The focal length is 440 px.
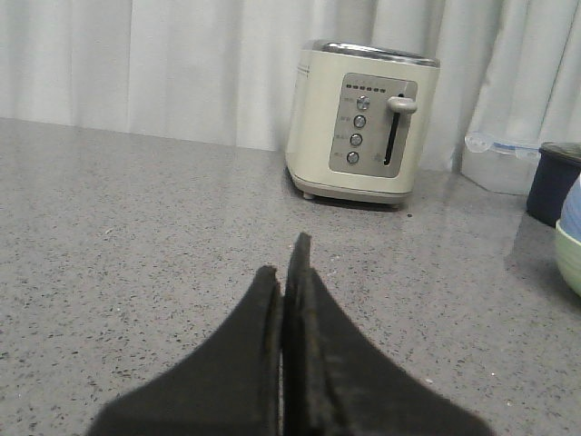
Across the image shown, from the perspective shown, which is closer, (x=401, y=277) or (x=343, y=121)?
(x=401, y=277)

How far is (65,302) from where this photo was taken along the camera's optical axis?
0.283 metres

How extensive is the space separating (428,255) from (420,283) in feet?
0.210

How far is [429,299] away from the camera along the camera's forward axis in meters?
0.347

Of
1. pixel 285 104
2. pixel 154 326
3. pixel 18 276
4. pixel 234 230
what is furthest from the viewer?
pixel 285 104

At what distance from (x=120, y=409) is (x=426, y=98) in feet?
1.597

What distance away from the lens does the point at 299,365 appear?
0.085m

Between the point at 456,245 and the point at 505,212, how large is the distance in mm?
190

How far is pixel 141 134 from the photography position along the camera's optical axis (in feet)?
2.474

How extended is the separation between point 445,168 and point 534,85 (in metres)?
0.197

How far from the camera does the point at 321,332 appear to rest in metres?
0.084

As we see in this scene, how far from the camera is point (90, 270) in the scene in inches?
12.72

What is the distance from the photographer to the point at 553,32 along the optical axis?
0.725m

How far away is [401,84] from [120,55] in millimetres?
462

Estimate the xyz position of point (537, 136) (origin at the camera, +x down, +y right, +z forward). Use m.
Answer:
(-0.108, 0.435, 0.793)

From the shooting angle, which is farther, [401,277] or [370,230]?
[370,230]

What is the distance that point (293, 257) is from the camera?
13.6cm

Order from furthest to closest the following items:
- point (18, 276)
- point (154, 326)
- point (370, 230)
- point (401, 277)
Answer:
1. point (370, 230)
2. point (401, 277)
3. point (18, 276)
4. point (154, 326)

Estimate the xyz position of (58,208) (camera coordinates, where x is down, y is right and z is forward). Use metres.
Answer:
(0.010, -0.217, 0.419)

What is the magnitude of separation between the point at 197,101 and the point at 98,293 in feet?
1.633

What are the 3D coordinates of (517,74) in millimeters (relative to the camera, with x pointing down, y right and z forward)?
(-208, 384, 761)

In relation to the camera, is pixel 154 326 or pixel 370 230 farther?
pixel 370 230

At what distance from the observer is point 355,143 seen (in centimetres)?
49.9
